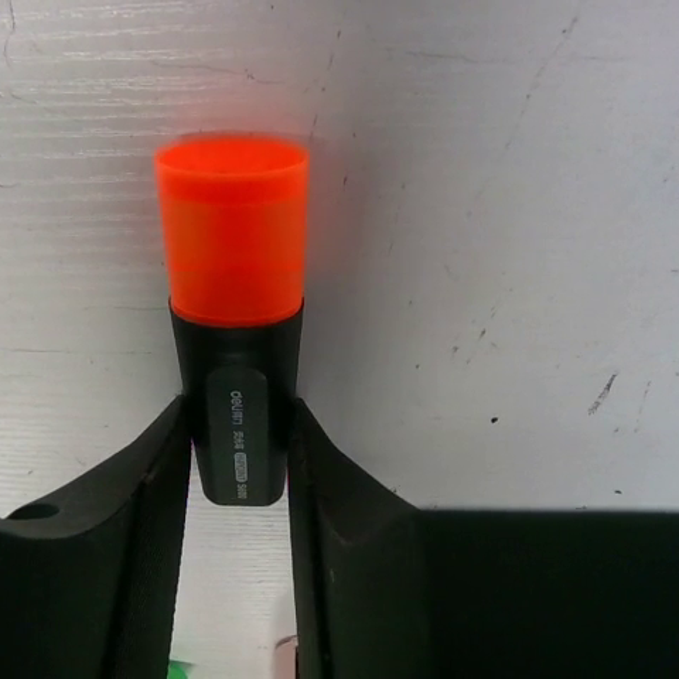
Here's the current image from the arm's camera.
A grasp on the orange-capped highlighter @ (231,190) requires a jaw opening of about 2.7 cm.
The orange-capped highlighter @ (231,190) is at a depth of 9.3 cm.
